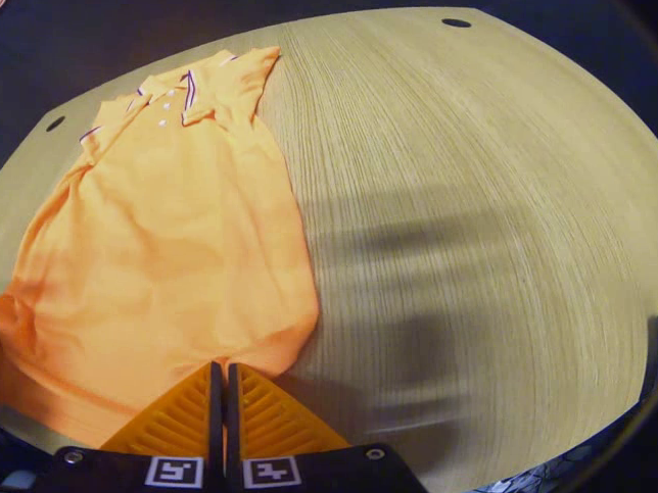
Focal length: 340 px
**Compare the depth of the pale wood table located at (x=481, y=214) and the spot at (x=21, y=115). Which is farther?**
the spot at (x=21, y=115)

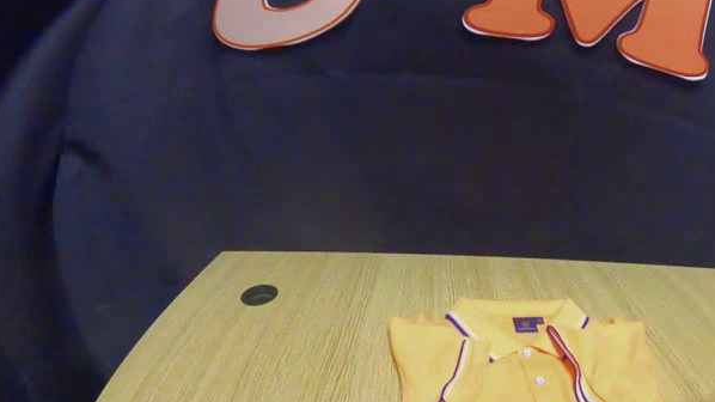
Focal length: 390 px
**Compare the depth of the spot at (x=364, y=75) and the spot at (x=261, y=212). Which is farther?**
the spot at (x=261, y=212)

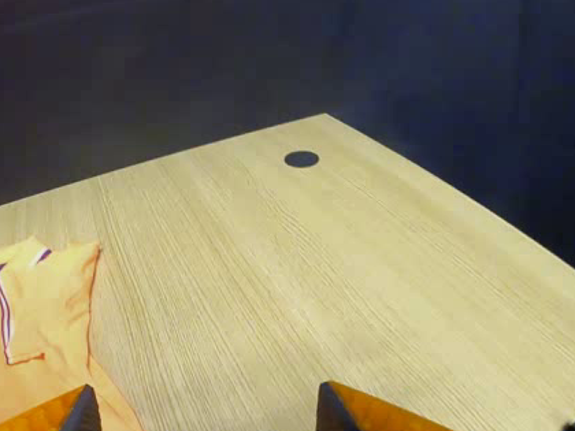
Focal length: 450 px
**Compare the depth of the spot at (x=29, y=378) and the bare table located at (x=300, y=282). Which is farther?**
the bare table located at (x=300, y=282)

